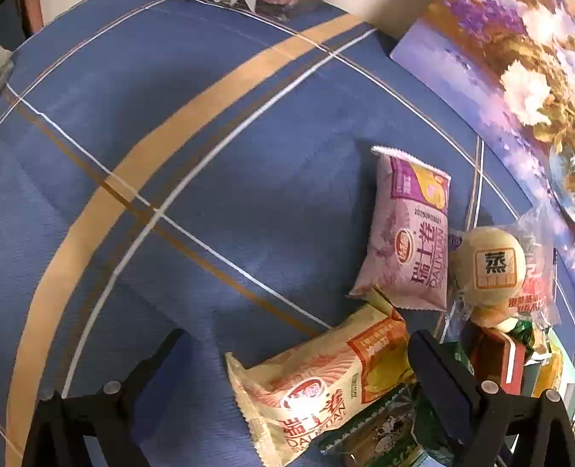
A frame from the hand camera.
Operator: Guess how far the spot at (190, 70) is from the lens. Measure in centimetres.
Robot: It's roughly 16.9 centimetres from the lens.
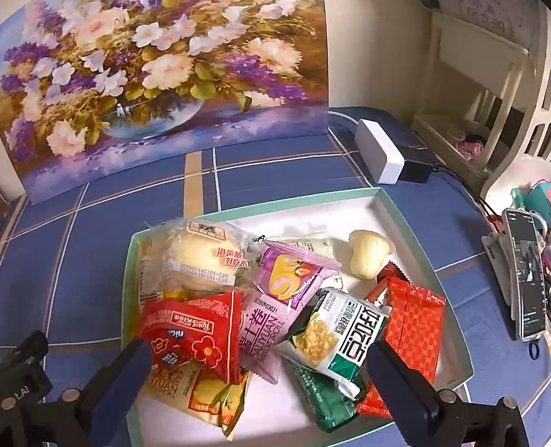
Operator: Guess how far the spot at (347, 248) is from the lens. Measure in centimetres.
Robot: It's roughly 26.5 centimetres from the lens.
